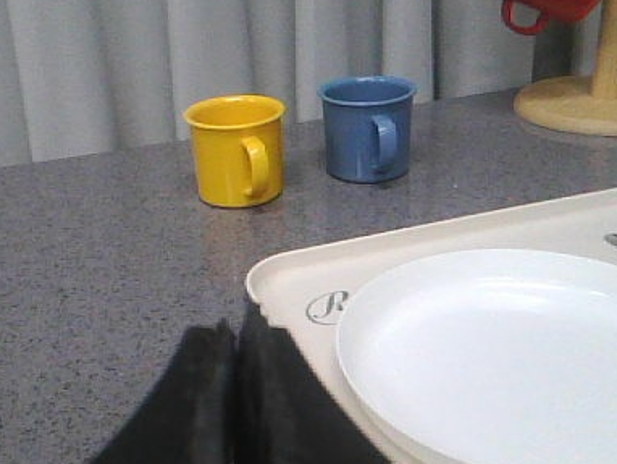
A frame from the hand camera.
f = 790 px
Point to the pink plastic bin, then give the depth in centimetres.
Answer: This photo doesn't show any pink plastic bin.
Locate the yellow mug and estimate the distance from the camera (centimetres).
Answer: 235,147, 58.1 centimeters
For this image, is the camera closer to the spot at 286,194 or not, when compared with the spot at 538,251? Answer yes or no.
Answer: No.
